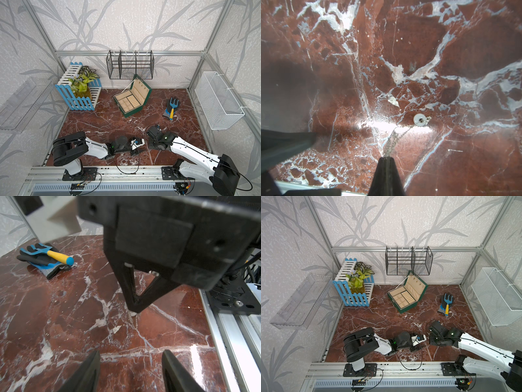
The red marble table at <487, 51> — depth, in m? No need to be exact.

That's 0.13 m.

I want to know how far point <458, 40> is from the red marble table at <487, 51>. I need it in m. No need to be exact.

It's about 0.03 m.

Point <272, 24> is how far from point <445, 152>, in m? No need to be exact.

It's about 0.30 m.

Roughly how much farther back than point <458, 40> is point <329, 76>, in m? No need to be exact.

0.03 m more distance.

